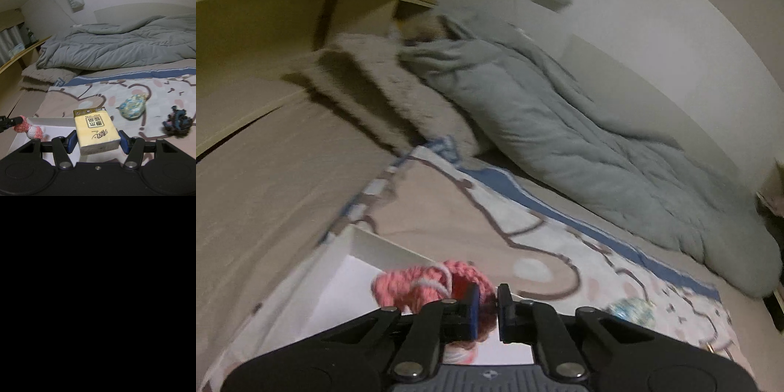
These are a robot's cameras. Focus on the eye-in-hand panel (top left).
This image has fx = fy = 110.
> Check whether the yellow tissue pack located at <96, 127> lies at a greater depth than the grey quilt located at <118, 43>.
no
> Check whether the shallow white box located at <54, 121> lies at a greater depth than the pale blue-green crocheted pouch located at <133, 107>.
yes
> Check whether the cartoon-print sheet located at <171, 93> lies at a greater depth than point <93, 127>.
yes
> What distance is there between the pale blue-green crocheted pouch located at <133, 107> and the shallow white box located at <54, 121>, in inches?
roughly 11.2 in
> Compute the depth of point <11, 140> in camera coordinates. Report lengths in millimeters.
Close to 427 mm.
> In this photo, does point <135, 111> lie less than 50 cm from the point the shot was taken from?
yes
